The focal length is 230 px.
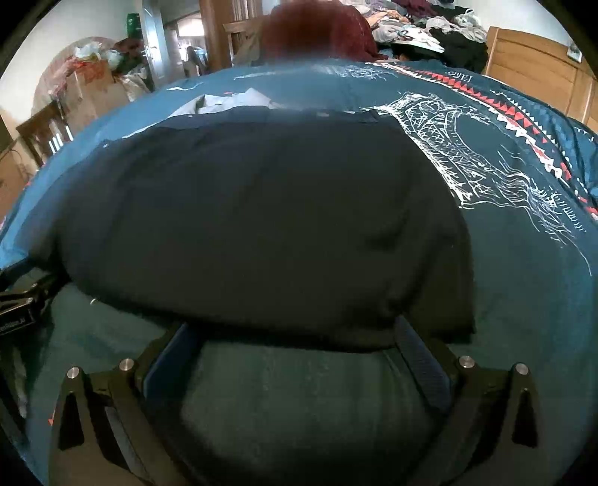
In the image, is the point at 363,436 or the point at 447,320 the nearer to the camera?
the point at 363,436

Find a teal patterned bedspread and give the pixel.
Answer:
(523,262)

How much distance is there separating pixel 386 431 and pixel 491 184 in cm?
24.3

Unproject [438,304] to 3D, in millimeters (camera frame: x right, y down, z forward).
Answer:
(72, 28, 101)

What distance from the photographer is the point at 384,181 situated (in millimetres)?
153

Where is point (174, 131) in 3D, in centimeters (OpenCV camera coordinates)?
(-15.2, -14.6, 23.1)

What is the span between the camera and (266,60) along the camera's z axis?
1.091 metres

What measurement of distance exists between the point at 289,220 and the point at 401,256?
6.6 centimetres

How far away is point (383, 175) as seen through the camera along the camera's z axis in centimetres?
15.7

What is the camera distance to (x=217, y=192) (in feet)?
0.482

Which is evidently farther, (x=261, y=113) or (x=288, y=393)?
(x=261, y=113)

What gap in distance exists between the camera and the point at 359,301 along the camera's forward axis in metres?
0.103

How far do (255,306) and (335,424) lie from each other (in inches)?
2.54

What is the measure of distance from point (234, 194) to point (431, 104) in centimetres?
37.5

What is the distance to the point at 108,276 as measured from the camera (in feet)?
0.364

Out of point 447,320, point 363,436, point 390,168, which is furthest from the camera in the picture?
point 390,168

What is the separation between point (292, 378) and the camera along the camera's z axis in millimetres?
91

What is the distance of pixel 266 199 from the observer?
14.3 centimetres
